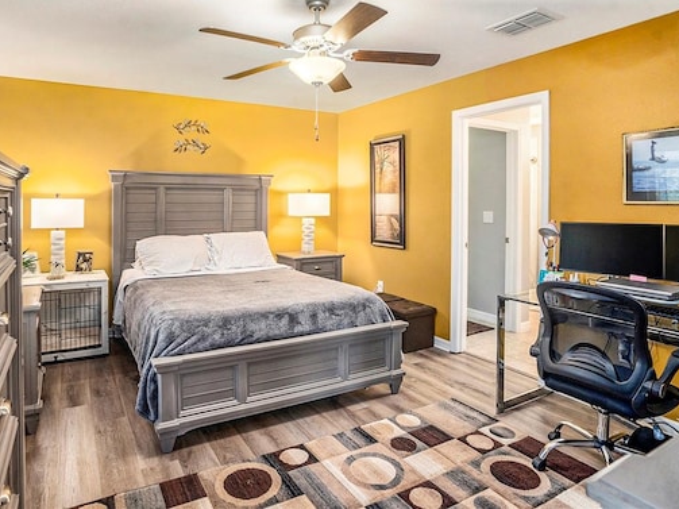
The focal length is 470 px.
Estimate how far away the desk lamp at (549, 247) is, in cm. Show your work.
Opposite edges: (547, 222), (555, 271)
True size ≈ 33.9 cm
Size in pixels = √((555 − 547)² + (271 − 222)²) = 50 px
Depth = focal length × true size / size in pixels = 470 × 33.9 / 50 = 318.7 cm
